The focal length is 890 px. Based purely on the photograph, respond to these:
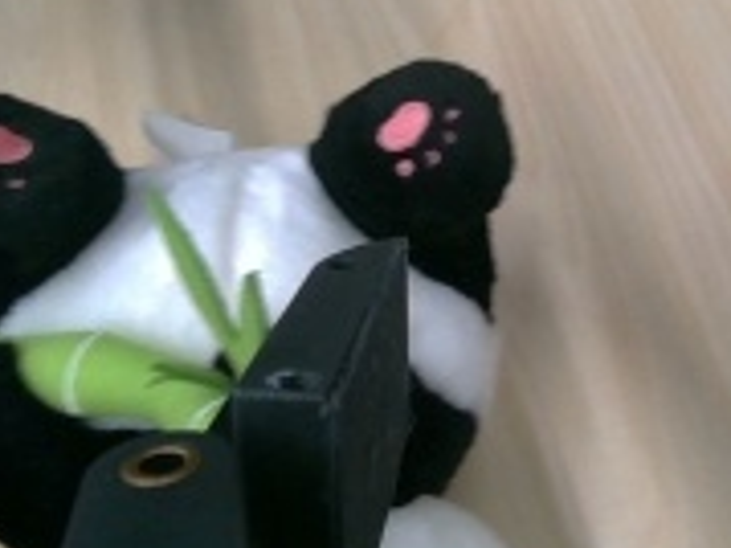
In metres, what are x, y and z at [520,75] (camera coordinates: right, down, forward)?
(0.060, -0.077, 0.337)

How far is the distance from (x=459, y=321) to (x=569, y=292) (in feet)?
0.268

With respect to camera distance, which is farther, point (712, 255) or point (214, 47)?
point (214, 47)

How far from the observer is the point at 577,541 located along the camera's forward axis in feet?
0.890

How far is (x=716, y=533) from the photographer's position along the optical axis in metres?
0.258

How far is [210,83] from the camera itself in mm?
383

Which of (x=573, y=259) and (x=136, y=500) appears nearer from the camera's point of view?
(x=136, y=500)

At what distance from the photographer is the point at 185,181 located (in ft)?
0.795

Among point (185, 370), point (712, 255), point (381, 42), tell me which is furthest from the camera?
point (381, 42)

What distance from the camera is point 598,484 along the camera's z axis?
0.275m

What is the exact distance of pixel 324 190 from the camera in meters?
0.232

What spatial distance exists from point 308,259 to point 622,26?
181 mm

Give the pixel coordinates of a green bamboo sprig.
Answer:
(120, 382)

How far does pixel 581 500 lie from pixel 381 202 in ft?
0.411

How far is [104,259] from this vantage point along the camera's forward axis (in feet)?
0.757

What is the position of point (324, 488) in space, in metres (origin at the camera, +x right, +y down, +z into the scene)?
(-0.003, 0.017, 0.073)

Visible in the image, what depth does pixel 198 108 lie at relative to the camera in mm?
380

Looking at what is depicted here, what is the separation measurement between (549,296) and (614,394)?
0.041 meters
